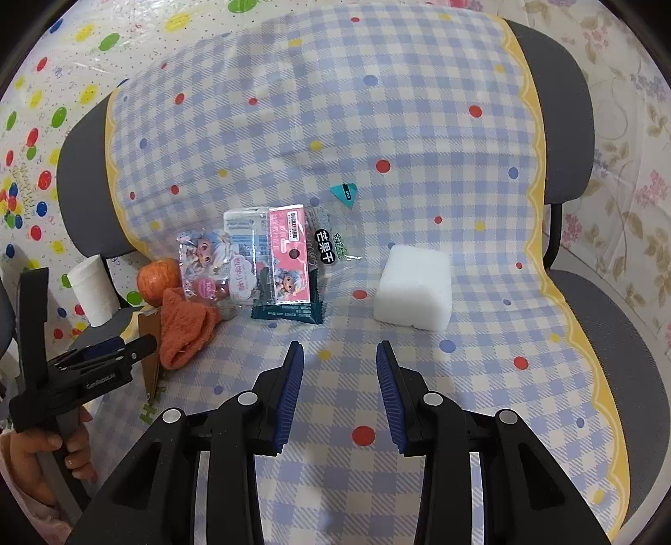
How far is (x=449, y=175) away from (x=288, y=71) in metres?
0.213

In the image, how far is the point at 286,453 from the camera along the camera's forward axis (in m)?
0.144

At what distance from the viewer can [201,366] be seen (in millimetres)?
211

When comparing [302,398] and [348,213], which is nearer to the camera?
[302,398]

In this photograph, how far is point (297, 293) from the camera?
241 millimetres

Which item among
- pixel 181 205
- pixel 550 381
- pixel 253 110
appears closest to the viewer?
pixel 550 381

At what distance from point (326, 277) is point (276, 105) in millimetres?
211

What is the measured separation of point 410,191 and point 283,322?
0.197 m

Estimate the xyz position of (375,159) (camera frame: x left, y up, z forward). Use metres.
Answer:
(-0.039, 0.133, 0.250)

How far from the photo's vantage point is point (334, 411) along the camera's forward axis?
0.169m

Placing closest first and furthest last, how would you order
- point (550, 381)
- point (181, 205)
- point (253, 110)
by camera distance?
1. point (550, 381)
2. point (253, 110)
3. point (181, 205)

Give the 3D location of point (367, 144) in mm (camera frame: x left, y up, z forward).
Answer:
(-30, 147, 241)

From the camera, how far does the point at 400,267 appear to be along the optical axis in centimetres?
25.1

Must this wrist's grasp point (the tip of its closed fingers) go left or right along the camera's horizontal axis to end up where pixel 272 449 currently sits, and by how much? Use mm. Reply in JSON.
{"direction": "left", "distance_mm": 21}

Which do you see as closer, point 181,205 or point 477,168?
point 477,168

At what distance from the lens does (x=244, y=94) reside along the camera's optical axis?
0.690 feet

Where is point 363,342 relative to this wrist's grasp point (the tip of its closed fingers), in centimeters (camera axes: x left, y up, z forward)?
(-2.0, -1.2, 8.9)

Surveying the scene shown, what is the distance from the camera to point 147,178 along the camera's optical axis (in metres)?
0.243

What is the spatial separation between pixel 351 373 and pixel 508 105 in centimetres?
32.8

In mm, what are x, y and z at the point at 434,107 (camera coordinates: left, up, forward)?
(-100, 187, 211)

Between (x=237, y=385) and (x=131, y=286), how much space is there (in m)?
0.519

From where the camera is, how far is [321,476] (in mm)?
131

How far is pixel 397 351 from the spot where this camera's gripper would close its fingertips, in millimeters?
94

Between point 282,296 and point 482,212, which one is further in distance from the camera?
point 482,212

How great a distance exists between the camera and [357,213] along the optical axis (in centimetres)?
28.9

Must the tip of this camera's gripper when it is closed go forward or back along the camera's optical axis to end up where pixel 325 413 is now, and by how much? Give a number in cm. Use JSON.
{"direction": "forward", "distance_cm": 3.8}

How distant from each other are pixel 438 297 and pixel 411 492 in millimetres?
162
